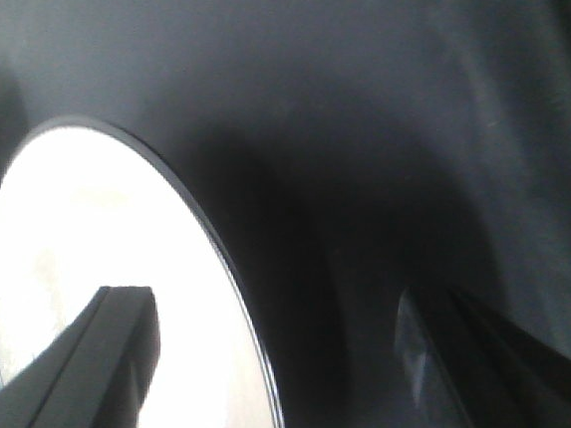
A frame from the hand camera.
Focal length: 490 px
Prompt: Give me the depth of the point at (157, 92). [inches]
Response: 9.4 inches

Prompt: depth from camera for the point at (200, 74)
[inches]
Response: 8.6 inches

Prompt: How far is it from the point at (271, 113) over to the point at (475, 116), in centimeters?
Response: 8.0 centimeters

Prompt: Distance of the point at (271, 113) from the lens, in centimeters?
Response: 19.8 centimeters

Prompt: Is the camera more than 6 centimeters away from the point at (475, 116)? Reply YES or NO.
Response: YES

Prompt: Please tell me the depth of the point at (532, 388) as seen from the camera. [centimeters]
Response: 7.3 centimeters

